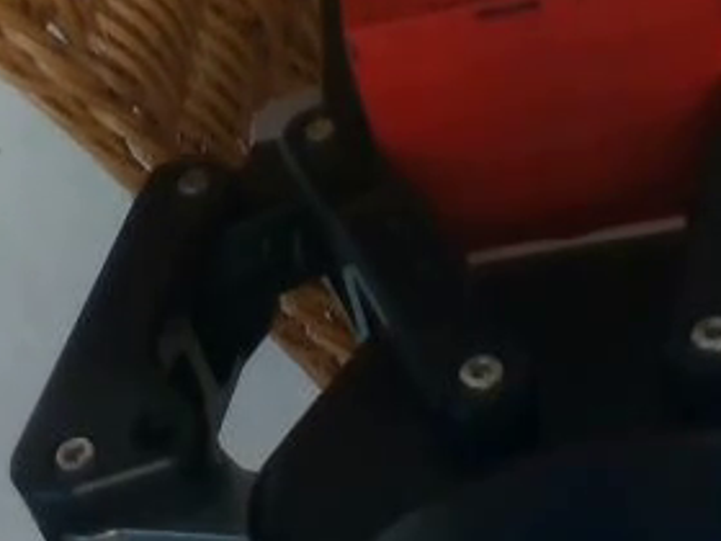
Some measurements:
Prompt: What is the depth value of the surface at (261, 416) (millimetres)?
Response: 448 millimetres

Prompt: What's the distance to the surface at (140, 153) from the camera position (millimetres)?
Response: 309 millimetres

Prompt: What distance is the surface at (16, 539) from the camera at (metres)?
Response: 0.475 metres

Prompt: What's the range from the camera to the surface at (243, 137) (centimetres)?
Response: 33.2 centimetres

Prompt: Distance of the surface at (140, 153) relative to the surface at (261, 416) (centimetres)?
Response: 15.4 centimetres

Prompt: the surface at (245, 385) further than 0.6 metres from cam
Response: no

